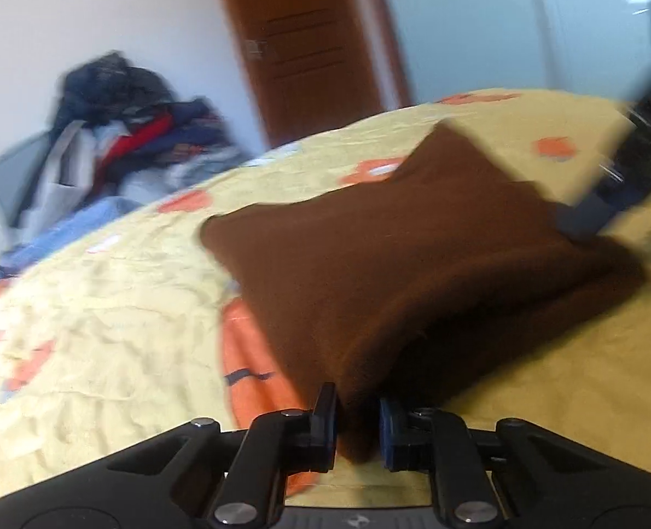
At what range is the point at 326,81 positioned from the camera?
2.527m

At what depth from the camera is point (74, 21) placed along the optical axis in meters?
1.797

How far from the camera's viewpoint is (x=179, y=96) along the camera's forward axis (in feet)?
7.230

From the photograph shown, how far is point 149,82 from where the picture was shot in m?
1.879

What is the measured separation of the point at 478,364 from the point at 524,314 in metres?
0.031

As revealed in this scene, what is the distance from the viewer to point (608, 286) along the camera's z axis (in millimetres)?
170

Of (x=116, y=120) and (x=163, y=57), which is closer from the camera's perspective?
(x=116, y=120)

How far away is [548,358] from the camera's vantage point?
0.159 m

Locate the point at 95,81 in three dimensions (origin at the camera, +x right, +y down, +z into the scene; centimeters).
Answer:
(-121.6, -97.2, 176.0)

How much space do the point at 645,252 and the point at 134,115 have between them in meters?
2.034

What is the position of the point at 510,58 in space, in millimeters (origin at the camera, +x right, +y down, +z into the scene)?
(533, -628, 1028)

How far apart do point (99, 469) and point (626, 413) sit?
0.170 m

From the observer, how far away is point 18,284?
1.918ft

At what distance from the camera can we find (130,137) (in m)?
1.753

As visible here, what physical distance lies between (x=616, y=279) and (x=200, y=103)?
7.625 feet

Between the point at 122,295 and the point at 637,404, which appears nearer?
the point at 637,404

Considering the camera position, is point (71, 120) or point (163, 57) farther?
point (163, 57)

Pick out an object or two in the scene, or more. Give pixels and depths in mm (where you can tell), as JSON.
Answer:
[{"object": "small brown garment", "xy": [418, 270]}, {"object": "brown door", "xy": [303, 29], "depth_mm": 2363}]
